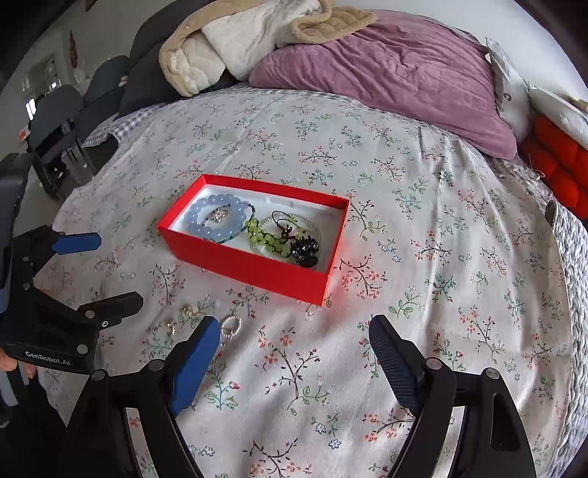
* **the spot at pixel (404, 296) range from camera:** 8.3 in.
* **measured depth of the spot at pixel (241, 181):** 9.4 in.
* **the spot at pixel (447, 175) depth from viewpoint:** 11.4 in.
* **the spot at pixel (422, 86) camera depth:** 15.4 in.
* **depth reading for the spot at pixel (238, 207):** 9.1 in.
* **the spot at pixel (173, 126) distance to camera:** 17.4 in.
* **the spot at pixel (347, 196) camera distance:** 11.1 in.
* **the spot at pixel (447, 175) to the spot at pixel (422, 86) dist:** 13.5 in.
